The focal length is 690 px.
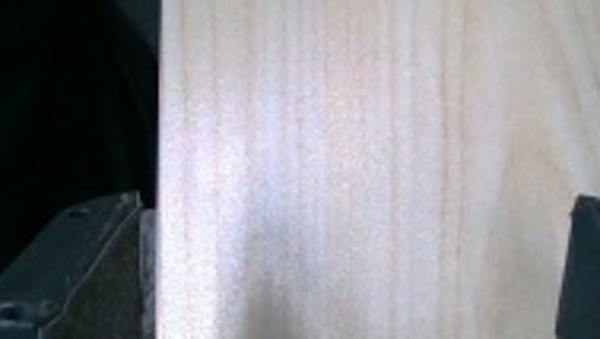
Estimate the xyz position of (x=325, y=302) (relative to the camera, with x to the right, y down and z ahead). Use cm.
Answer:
(0.4, 2.3, 12.0)

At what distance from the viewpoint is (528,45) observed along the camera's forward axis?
0.413 ft

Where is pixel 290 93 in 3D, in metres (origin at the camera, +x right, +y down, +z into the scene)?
(-0.002, -0.015, 0.133)

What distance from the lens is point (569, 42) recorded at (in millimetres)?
124

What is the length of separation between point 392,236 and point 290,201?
0.064 ft

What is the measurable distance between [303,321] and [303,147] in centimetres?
3.2

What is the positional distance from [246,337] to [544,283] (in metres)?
0.051

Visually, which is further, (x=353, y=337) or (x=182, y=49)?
(x=182, y=49)

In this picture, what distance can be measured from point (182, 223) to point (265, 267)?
1.8 cm

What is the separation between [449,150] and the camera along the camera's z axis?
123 mm

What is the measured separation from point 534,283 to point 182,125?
71mm

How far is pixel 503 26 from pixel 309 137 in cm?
4.1

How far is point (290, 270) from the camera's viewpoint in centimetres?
12.3

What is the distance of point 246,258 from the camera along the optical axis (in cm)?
12.5

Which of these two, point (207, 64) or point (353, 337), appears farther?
point (207, 64)

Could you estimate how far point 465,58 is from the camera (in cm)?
12.8

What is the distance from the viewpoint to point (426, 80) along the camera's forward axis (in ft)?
0.419

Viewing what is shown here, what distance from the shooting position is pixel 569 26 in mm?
125

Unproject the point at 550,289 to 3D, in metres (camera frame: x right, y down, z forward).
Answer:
(0.041, 0.020, 0.113)

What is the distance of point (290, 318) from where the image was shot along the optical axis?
4.72 inches
